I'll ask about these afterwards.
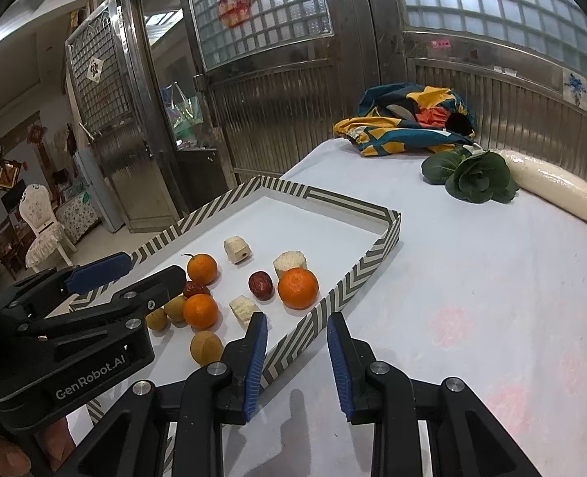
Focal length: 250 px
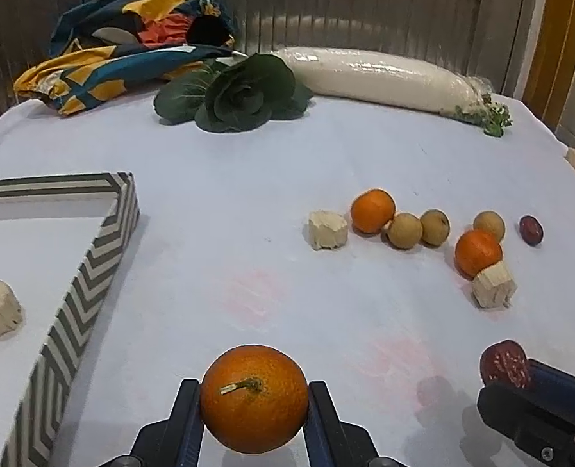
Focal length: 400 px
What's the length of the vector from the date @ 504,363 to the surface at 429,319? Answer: ~8.6 cm.
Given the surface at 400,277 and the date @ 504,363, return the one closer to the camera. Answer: The date @ 504,363.
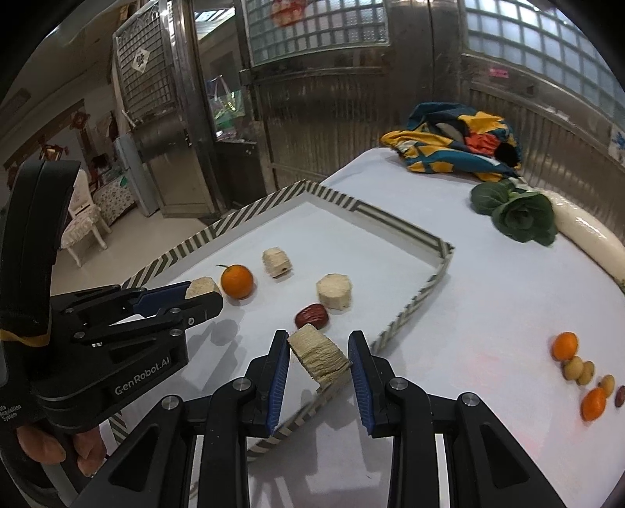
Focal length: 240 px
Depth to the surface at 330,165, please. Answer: ~84.9 cm.
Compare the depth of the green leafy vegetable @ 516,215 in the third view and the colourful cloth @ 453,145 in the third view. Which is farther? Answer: The colourful cloth.
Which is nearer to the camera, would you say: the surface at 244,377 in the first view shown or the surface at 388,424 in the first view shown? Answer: The surface at 388,424 in the first view shown.
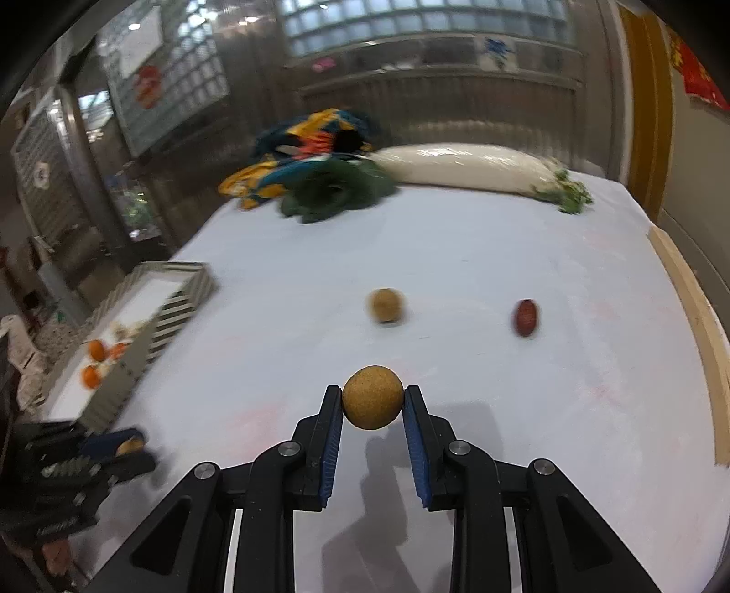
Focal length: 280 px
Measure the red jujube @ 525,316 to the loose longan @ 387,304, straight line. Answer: ~9.8 cm.
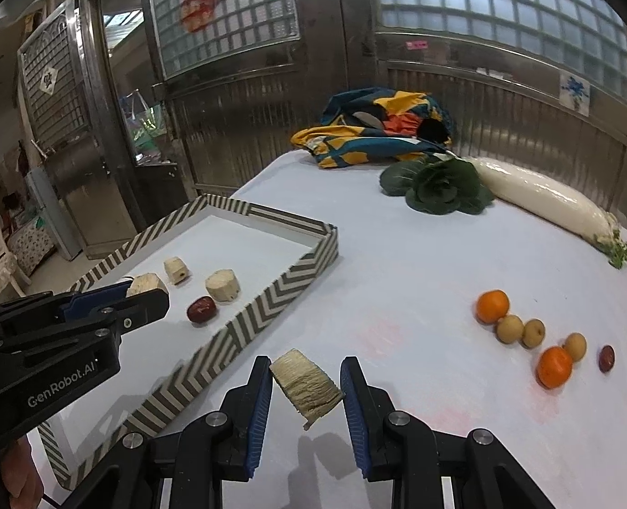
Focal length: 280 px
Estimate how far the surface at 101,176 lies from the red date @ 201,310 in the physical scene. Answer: ~194.5 cm.
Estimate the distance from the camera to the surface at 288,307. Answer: ~24.3 cm.
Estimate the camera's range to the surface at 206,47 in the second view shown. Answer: ~49.7 cm.
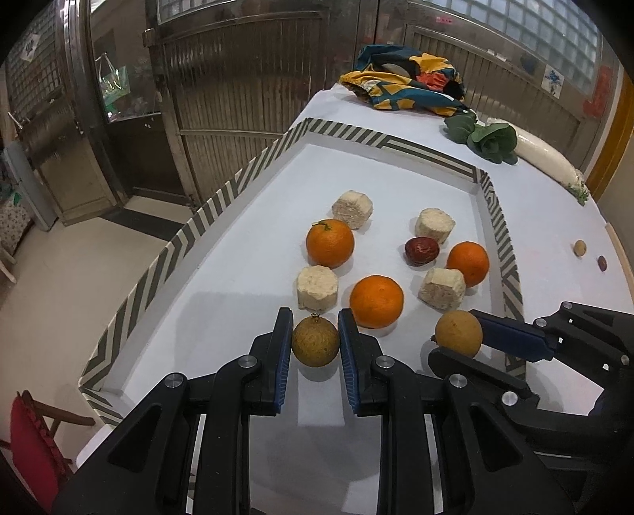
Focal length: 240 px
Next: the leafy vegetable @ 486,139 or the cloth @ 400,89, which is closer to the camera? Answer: The leafy vegetable.
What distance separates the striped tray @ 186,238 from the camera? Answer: ~14.4 cm.
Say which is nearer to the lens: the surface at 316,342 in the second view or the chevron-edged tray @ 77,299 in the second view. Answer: The chevron-edged tray @ 77,299 in the second view.
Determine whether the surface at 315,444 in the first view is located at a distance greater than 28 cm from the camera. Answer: No.
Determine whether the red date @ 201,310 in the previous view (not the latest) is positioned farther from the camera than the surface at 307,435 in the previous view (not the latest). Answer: Yes.
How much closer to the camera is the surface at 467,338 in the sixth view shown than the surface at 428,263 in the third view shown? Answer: 13.8 cm.
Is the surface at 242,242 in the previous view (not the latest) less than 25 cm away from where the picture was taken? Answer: No.
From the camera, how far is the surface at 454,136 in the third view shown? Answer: ~40.8 cm.
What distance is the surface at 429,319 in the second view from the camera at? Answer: ~21.6 cm.
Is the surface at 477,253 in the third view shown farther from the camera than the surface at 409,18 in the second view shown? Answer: No.
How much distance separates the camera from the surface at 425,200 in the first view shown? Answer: ~32.0 cm.
